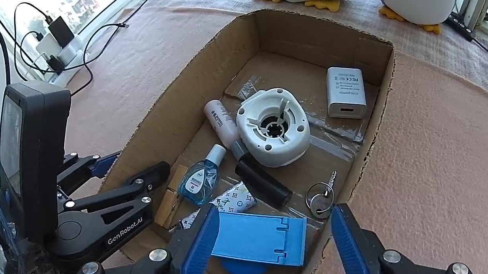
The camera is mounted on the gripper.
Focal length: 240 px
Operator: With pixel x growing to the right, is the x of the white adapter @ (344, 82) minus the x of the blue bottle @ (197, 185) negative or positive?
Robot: positive
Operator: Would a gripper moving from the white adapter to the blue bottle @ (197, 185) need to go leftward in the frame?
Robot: yes
